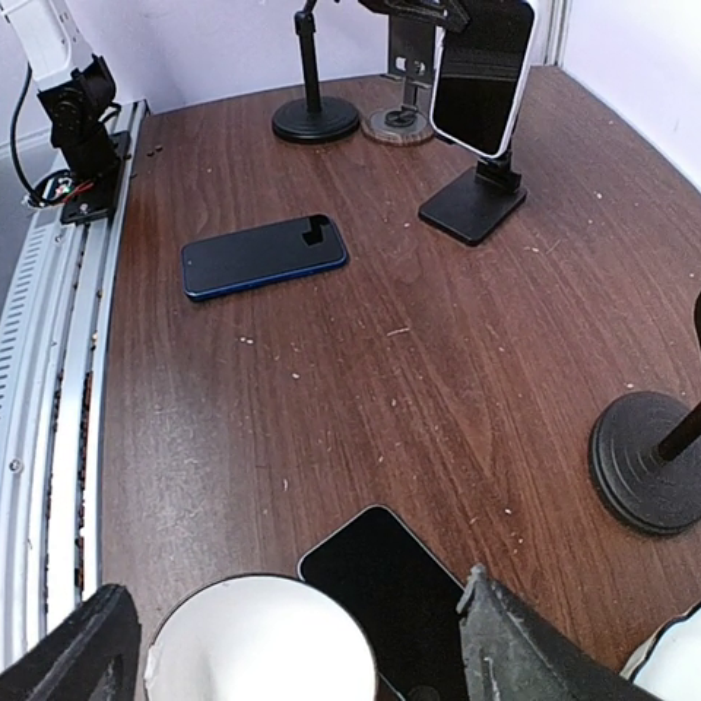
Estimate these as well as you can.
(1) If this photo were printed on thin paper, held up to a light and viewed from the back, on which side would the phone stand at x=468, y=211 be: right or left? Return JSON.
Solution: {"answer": "left"}
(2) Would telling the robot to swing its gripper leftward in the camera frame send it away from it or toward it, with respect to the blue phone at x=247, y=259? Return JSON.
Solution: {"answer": "toward it"}
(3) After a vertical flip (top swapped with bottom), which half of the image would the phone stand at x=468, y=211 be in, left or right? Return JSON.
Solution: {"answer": "right"}
